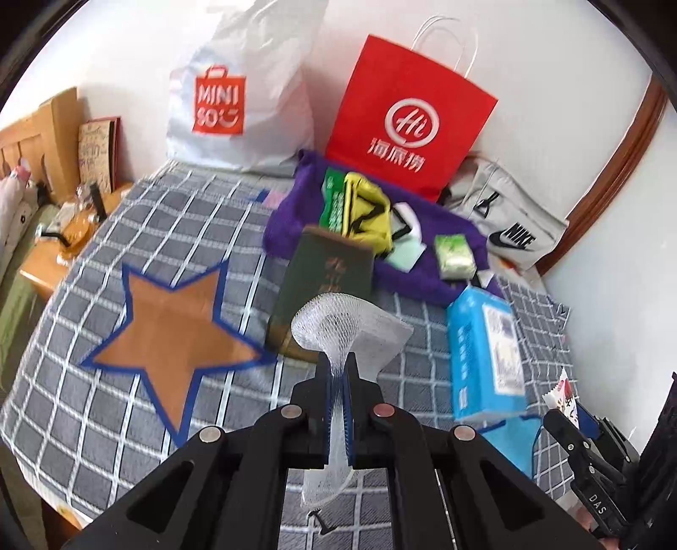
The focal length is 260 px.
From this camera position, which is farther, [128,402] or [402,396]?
[402,396]

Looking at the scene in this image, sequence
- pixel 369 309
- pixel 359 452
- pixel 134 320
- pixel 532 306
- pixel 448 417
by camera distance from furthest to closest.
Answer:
pixel 532 306
pixel 448 417
pixel 134 320
pixel 369 309
pixel 359 452

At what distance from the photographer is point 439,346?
0.302m

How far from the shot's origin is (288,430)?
2.68 inches

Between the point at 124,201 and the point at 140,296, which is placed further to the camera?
the point at 124,201

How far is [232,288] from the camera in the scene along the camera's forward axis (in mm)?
257

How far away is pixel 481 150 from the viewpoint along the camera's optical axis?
447 mm

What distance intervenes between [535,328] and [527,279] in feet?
0.527

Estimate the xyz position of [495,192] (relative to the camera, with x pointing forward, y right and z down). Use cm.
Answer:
(40.8, 31.4, -19.7)

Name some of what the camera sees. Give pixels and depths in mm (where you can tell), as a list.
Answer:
- white foam net sleeve (347, 325)
- blue tissue box (482, 355): 243 mm
- dark green book (321, 288)
- white plastic bag (237, 93): 236 mm

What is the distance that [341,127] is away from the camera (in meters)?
0.358

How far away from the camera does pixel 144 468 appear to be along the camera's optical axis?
134 millimetres

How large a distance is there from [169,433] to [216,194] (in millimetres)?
306

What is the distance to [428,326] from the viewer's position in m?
0.313

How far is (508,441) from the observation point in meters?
0.247

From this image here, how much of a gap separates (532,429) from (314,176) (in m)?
0.513

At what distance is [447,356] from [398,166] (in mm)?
314

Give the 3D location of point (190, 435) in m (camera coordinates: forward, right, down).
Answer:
(0.167, -0.118, 0.117)
